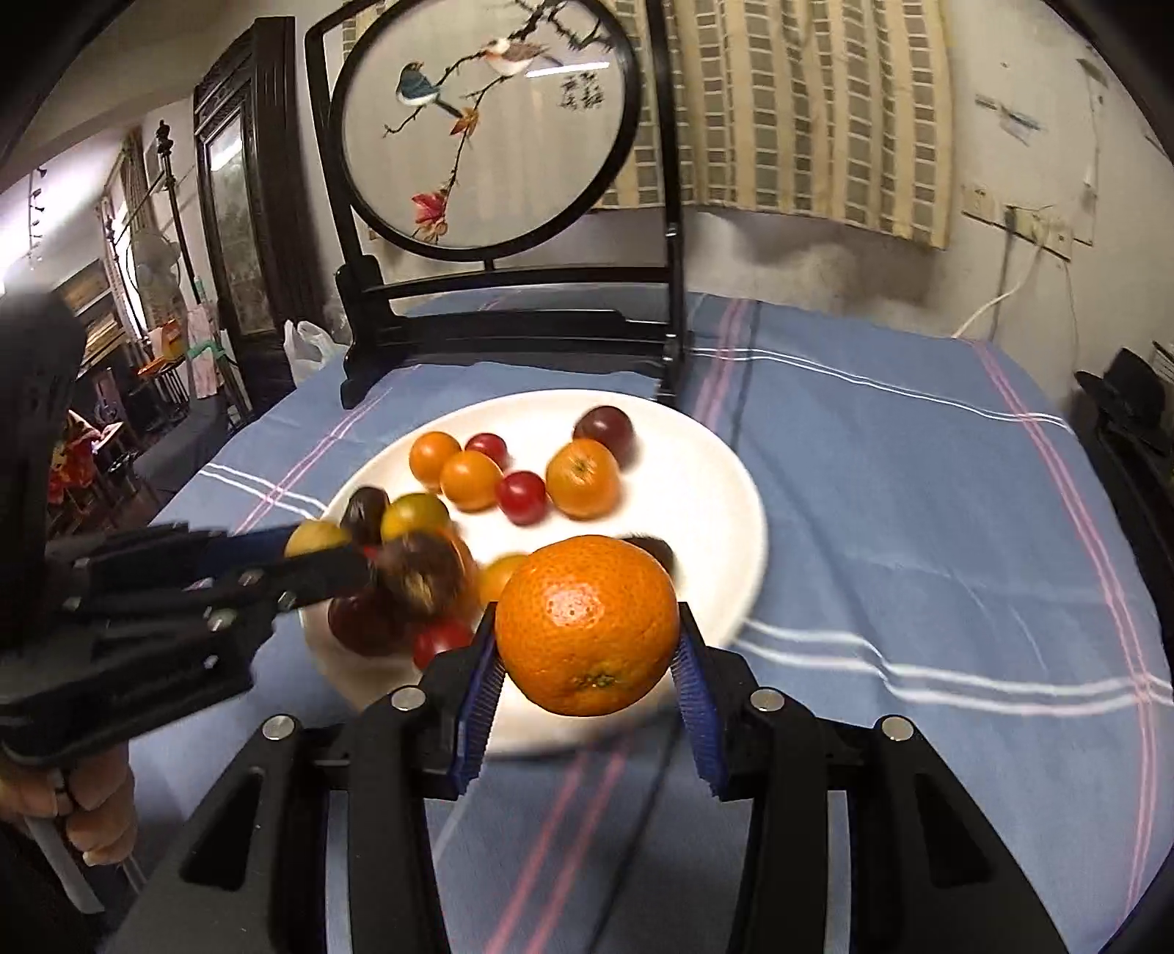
(1) With the gripper opened to 2 centimeters, will the orange fruit near column 588, row 624 fit between the fingers?
Solution: No
(2) Need depth of the blue cloth near column 952, row 574 from the camera. Give it in centimeters.
Solution: 20.3 centimeters
(3) Depth to the orange fruit near column 588, row 624, please. Give it in centimeters.
Solution: 9.0 centimeters
(4) Please report the distance between the lens and the plate near column 690, row 492. Give it in centimeters.
Solution: 26.0 centimeters
